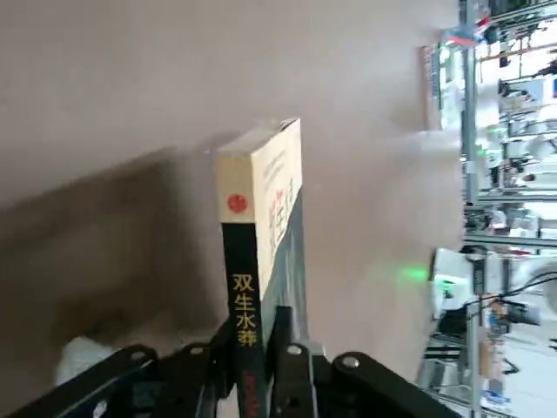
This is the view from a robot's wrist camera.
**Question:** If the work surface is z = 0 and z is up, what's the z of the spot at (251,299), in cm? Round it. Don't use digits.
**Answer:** Fifteen centimetres.

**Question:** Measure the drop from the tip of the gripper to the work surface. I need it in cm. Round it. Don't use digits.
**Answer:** Twelve centimetres.

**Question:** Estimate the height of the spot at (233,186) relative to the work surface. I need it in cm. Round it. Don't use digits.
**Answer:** Sixteen centimetres.

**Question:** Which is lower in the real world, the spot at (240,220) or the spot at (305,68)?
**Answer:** The spot at (305,68).

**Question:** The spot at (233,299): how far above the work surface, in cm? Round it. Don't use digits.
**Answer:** Fifteen centimetres.

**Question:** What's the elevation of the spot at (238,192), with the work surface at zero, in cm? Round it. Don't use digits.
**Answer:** Sixteen centimetres.

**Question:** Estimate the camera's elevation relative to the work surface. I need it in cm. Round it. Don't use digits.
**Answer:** Twenty-two centimetres.

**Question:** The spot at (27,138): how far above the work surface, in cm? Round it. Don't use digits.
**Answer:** Zero centimetres.

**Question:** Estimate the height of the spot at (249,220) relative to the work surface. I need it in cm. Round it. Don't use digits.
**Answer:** Sixteen centimetres.

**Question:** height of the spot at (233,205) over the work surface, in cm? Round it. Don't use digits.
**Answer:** Sixteen centimetres.

